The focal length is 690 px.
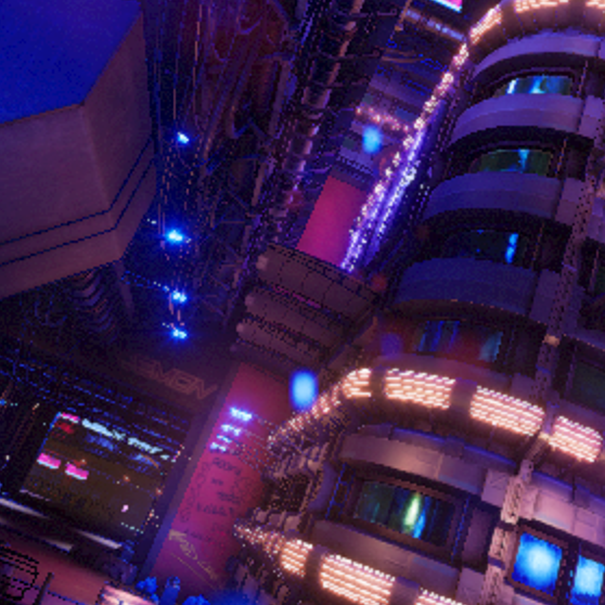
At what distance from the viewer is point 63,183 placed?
56.3ft

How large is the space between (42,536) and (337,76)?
32.9 m

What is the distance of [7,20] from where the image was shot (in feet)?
47.0

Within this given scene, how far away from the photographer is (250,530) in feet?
94.1

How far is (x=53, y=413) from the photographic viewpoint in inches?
2679

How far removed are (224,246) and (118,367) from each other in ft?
54.9

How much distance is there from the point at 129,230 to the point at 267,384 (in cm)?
1906

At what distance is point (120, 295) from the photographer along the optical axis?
35599mm

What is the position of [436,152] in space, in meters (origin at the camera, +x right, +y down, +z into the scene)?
(4.63, -5.18, 23.08)

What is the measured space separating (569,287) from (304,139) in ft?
37.5

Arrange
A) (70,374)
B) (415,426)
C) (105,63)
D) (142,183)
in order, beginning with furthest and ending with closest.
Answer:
(70,374)
(142,183)
(415,426)
(105,63)

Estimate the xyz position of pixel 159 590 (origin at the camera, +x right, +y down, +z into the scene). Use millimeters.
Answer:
(-7092, 14354, 36922)

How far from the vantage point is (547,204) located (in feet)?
62.1

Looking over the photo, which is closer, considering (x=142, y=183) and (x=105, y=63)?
(x=105, y=63)

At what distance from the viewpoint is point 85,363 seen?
134 ft

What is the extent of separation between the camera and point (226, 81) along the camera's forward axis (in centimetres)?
1472

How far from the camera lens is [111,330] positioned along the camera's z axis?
3814cm

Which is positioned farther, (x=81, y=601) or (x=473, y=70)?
(x=81, y=601)

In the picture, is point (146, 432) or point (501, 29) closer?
point (501, 29)

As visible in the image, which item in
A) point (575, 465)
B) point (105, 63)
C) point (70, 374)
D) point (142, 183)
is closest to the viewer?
point (105, 63)

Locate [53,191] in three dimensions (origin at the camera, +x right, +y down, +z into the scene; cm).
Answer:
(-611, -282, 1738)

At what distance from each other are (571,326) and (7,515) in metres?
40.3

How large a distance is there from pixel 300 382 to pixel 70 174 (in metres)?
23.6
